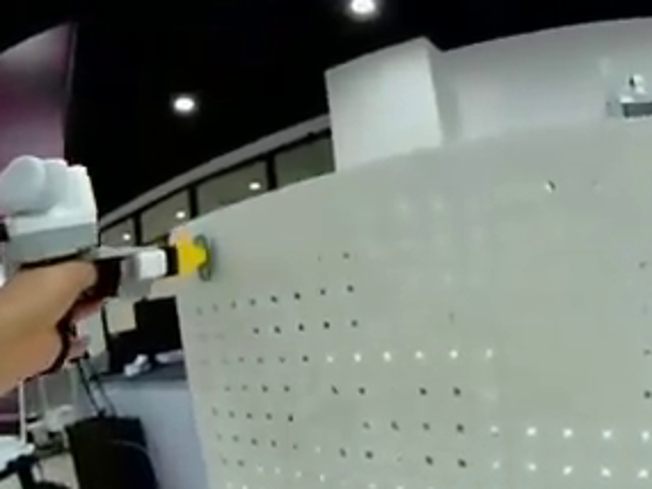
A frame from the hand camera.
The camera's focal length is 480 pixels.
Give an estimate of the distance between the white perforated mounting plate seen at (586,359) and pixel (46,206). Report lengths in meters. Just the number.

0.363

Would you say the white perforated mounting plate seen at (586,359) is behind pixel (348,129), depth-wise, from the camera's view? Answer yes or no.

No

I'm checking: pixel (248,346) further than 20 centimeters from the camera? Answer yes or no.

Yes

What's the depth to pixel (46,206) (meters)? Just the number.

0.295

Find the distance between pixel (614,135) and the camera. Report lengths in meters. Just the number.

0.250

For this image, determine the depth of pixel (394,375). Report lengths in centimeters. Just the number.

33.3

